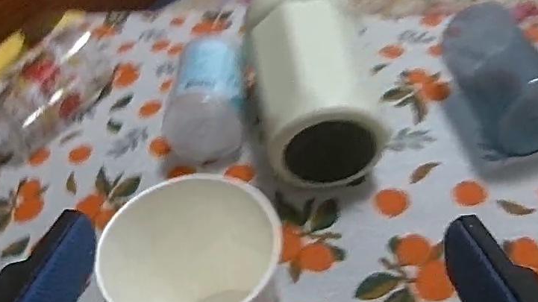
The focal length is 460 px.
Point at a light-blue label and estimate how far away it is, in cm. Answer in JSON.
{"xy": [211, 65], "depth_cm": 31.8}
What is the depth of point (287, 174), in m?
0.266
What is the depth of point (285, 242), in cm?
25.2
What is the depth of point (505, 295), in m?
0.075
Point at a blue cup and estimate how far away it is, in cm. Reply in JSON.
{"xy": [507, 86], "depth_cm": 25.2}
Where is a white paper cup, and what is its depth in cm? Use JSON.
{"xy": [193, 265], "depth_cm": 19.1}
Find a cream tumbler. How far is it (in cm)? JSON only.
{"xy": [313, 94], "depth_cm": 24.7}
